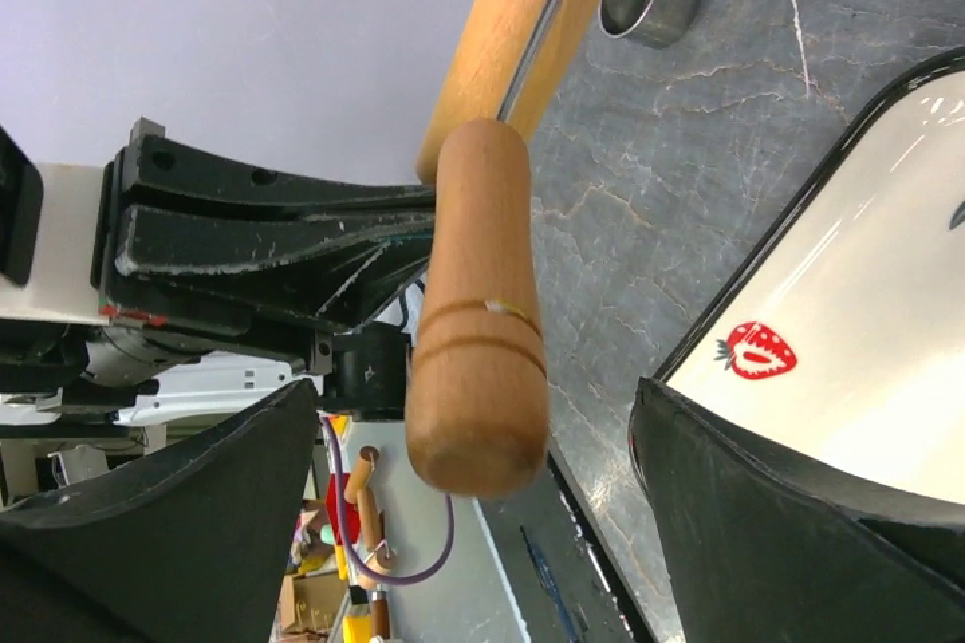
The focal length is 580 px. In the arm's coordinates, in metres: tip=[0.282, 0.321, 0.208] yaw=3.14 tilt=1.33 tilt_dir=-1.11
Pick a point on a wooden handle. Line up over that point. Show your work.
Wooden handle: pixel (476, 411)
Going straight down, the gripper lands at: (889, 400)
Error right in the picture ≈ 0.041 m (measured parallel to the ground, though from here the point appears left of the landing spot)
Error up in the picture ≈ -0.007 m
Picture right, in the arm's axes = (cos(yaw), sin(yaw)) = (cos(3.14), sin(3.14)) = (-1.000, 0.002)
Picture up, in the arm's axes = (-sin(yaw), cos(yaw)) = (-0.002, -1.000)
Move = error right · picture right + error up · picture up = 0.041 · (-1.000, 0.002) + (-0.007) · (-0.002, -1.000) = (-0.041, 0.007) m
Goal = tip + move = (0.282, 0.321) + (-0.041, 0.007) = (0.241, 0.328) m
Distance to move = √((-0.041)² + 0.007²) = 0.042 m
Already lined up (within 0.02 m)? 0.042 ≥ 0.02, so no
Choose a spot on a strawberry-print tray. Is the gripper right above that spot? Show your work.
Strawberry-print tray: pixel (863, 348)
Going straight down, the gripper lands at: (889, 400)
Error right in the picture ≈ -0.008 m
Error up in the picture ≈ 0.023 m
Picture right, in the arm's axes = (cos(yaw), sin(yaw)) = (cos(3.14), sin(3.14)) = (-1.000, 0.002)
Picture up, in the arm's axes = (-sin(yaw), cos(yaw)) = (-0.002, -1.000)
Move = error right · picture right + error up · picture up = -0.008 · (-1.000, 0.002) + 0.023 · (-0.002, -1.000) = (0.008, -0.023) m
Goal = tip + move = (0.282, 0.321) + (0.008, -0.023) = (0.290, 0.298) m
Distance to move = √(0.008² + (-0.023)²) = 0.024 m
Lined up (within 0.02 m)? 0.024 ≥ 0.02, so no
